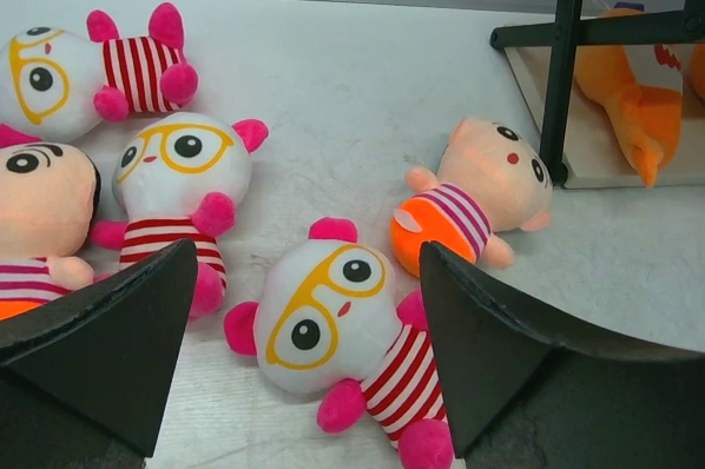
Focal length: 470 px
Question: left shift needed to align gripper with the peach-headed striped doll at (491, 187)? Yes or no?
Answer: no

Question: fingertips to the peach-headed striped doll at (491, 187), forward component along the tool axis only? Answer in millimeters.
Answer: 180

